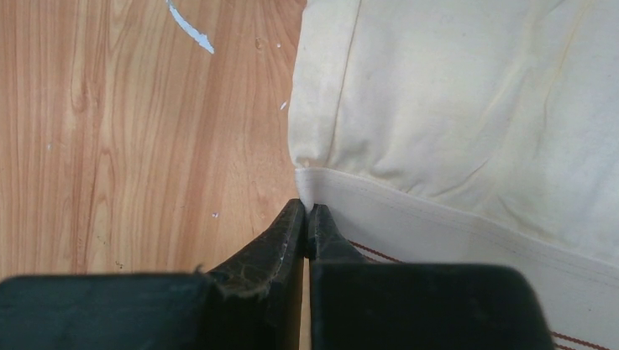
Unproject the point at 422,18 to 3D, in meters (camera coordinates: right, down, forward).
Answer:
(0.041, -0.057, 0.129)

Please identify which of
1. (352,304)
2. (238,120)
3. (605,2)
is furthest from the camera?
(238,120)

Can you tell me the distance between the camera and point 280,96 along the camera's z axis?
6.06 inches

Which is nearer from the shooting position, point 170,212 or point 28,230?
point 170,212

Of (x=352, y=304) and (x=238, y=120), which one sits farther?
(x=238, y=120)

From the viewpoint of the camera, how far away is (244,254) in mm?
91

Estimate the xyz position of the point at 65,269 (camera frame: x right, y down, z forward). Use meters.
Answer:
(-0.133, 0.051, 0.201)

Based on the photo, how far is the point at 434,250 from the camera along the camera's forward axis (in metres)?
0.143

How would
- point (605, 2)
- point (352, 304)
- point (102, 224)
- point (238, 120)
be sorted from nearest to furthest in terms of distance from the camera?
point (352, 304) → point (605, 2) → point (238, 120) → point (102, 224)

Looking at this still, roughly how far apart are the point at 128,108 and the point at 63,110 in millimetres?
38

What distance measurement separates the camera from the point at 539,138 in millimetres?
124

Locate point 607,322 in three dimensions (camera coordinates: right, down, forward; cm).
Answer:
(11.2, 5.5, 13.1)

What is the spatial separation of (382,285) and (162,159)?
0.528 feet

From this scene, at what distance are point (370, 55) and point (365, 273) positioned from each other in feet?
0.382

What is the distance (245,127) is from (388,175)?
0.066m

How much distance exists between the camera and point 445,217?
14.1cm

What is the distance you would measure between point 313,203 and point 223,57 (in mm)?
75

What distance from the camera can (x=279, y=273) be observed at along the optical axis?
0.257 feet

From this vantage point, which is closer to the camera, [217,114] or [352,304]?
[352,304]

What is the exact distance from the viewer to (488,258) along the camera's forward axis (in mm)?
139

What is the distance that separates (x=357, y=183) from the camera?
14.6 cm

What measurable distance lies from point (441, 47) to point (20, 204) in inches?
8.93

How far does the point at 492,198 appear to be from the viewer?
0.133 meters
